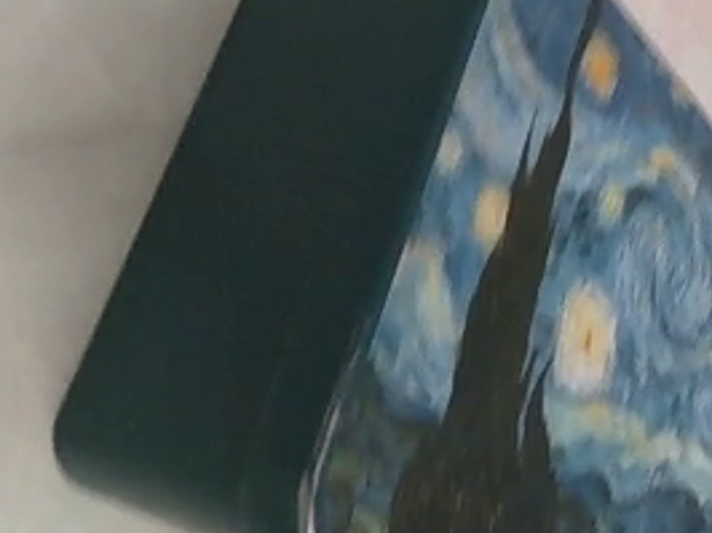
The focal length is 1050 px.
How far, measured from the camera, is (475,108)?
0.181 meters

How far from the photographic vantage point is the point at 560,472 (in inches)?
8.06

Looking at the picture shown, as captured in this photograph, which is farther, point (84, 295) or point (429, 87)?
point (84, 295)

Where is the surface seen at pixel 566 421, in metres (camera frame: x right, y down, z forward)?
(0.040, 0.029, 0.205)

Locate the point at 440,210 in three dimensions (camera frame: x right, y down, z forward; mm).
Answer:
(14, -10, 175)

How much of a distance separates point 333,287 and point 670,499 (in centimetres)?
10.8

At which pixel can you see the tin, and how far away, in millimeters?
(544, 333), 199 millimeters

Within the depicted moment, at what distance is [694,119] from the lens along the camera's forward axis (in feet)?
0.793

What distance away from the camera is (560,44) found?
0.656 feet

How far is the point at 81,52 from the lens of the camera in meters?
0.210

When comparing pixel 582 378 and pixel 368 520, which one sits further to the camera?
pixel 582 378

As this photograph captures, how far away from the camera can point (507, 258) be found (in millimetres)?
189

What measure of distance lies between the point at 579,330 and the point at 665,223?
4.1 centimetres

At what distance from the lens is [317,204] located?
0.185m

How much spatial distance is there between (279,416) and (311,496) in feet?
0.047

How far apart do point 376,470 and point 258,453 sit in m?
0.018

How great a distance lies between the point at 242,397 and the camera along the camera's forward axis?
17.6 centimetres

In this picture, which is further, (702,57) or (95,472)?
(702,57)
